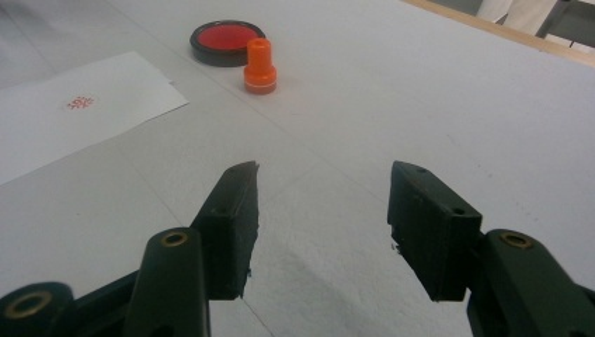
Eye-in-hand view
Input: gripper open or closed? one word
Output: Open
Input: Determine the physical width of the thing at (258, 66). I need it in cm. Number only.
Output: 2.0
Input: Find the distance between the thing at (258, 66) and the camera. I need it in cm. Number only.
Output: 22.9
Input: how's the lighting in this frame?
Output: Fairly even, slightly dim
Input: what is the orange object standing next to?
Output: It's next to a round black container with a red inside.
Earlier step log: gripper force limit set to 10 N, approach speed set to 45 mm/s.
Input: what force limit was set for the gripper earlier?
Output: The gripper force limit was set to 10 N.
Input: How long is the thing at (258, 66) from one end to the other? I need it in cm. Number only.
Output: 4.0
